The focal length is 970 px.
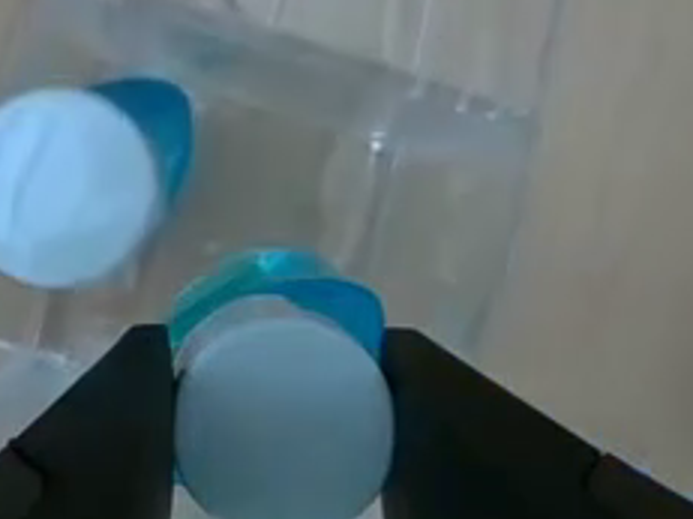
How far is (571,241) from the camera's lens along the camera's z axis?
0.210 m

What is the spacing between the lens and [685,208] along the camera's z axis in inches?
8.37

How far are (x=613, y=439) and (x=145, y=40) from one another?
12.7 cm

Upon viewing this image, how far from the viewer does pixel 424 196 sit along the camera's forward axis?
0.675 ft

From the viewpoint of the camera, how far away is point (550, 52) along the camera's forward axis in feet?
0.677

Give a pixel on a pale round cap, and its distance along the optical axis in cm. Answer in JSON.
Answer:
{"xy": [283, 415], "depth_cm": 9.4}

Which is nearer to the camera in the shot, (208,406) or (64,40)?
(208,406)

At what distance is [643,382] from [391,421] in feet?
0.437

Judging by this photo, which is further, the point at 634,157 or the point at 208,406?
the point at 634,157

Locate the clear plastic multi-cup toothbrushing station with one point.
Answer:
(268, 166)

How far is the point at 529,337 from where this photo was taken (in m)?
0.211

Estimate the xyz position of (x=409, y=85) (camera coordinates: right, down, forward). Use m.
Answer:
(0.012, -0.036, 0.203)

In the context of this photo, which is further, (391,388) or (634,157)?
(634,157)

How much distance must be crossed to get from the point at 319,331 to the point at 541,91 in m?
0.127

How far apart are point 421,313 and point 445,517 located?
4.92 inches

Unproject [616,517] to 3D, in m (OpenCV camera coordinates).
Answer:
(0.017, 0.017, 0.069)

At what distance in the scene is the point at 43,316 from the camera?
0.198 meters

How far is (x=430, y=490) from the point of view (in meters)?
0.086

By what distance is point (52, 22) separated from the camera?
0.633 feet
